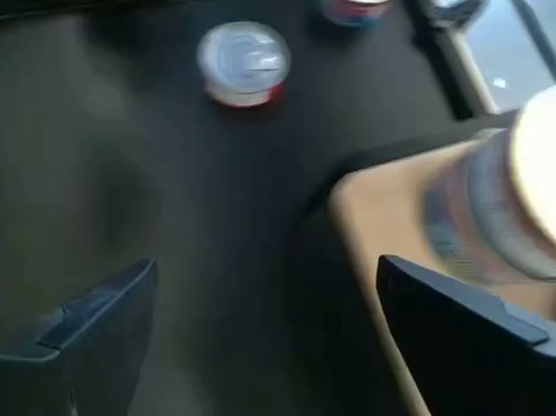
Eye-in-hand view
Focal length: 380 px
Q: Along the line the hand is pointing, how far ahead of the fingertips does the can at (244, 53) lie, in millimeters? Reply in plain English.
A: Counting only the direction the gripper points, the can at (244, 53) is ahead of the jaw tips by 318 mm.
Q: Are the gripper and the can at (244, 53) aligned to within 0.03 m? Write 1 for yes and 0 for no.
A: 0
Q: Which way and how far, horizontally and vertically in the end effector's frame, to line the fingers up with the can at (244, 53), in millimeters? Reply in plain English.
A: In gripper coordinates, pointing the fingers straight at the can at (244, 53) calls for a shift of 2 mm left and 68 mm up.
